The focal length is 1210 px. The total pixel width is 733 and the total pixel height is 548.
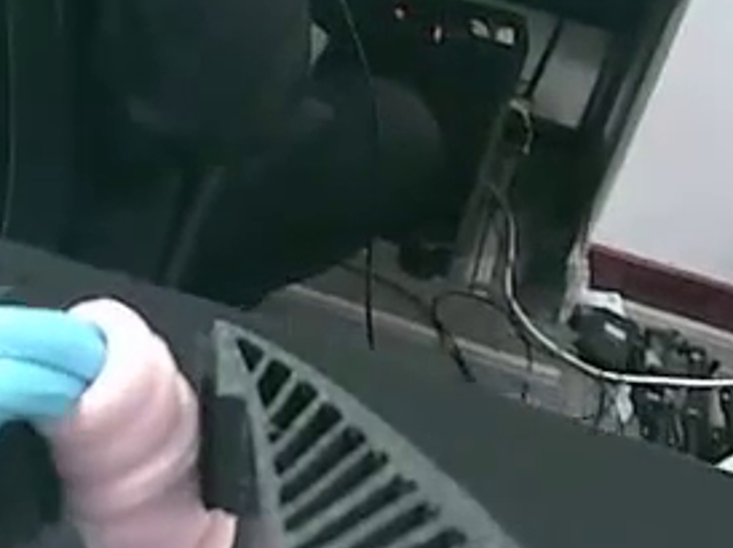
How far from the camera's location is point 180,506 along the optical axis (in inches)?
4.66

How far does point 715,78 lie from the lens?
1546 millimetres

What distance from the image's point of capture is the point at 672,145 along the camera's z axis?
1619 millimetres

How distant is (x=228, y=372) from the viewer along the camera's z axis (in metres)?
0.117

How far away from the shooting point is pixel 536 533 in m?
0.377

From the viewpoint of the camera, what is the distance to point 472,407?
1.350 ft

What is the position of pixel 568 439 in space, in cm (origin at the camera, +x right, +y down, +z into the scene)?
(6.4, 5.3, 40.9)

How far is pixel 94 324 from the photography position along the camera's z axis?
117 millimetres

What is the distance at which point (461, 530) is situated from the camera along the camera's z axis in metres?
0.099

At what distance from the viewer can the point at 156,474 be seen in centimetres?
11.5
